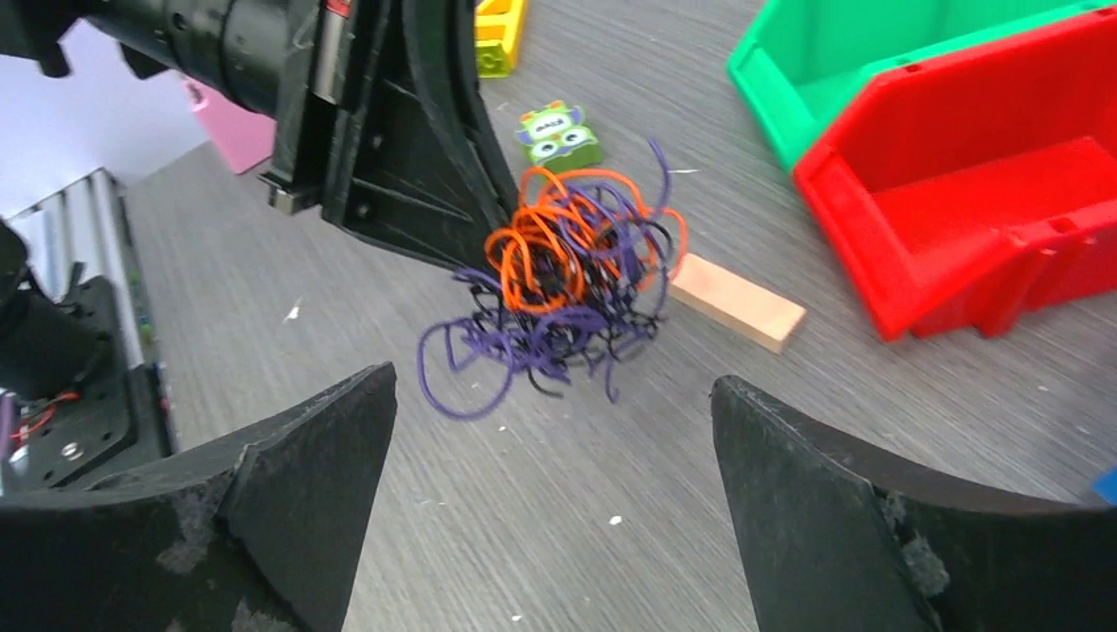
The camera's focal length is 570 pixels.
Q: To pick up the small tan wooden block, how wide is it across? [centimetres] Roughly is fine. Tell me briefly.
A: It's about 3 cm across.
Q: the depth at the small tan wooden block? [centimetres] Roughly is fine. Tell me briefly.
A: I'd estimate 31 cm.
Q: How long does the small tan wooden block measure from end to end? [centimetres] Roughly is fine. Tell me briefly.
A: close to 7 cm
